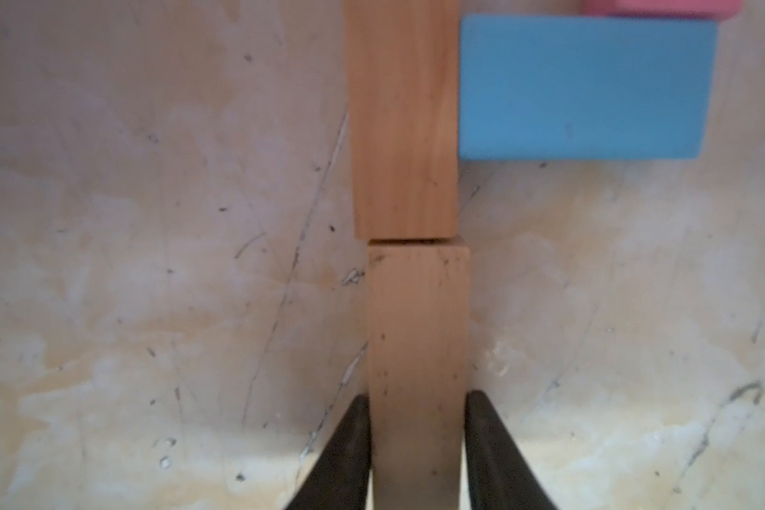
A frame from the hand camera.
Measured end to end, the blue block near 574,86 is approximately 57 millimetres.
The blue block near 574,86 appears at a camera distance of 70 millimetres.
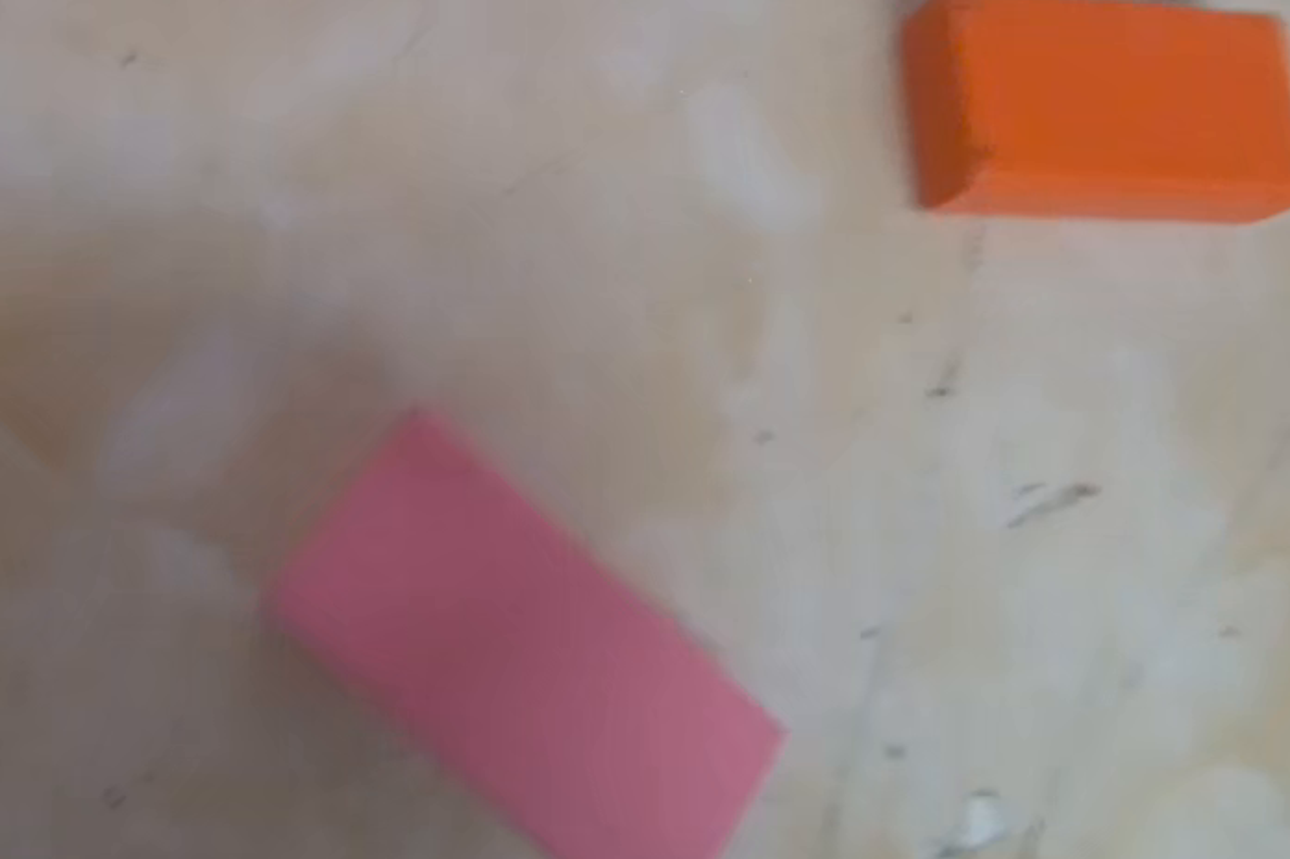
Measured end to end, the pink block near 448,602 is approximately 61 millimetres.
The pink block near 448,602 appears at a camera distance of 151 millimetres.
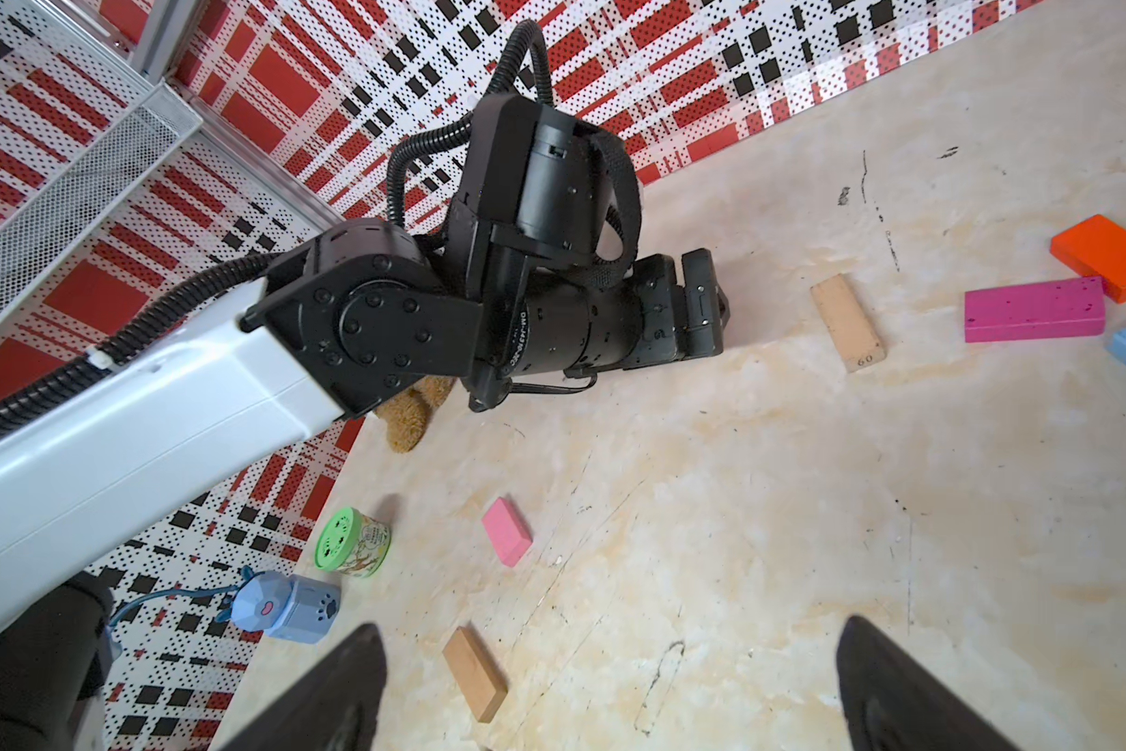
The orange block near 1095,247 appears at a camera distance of 266 millimetres.
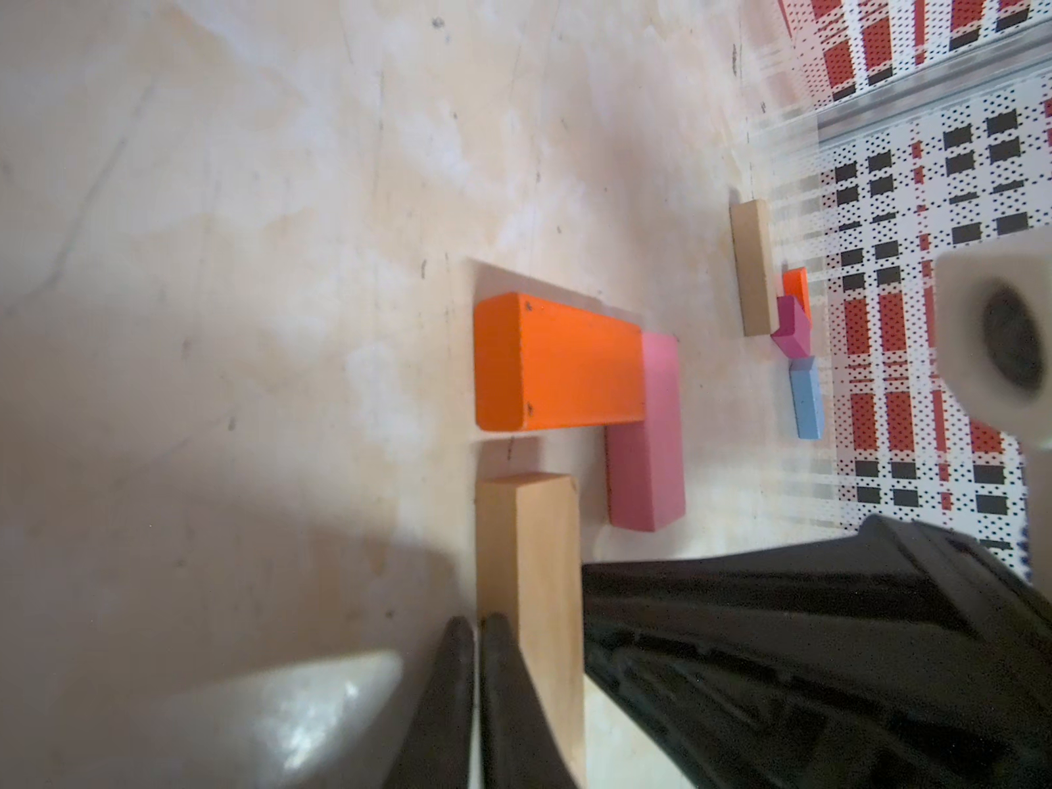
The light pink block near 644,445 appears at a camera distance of 140 millimetres.
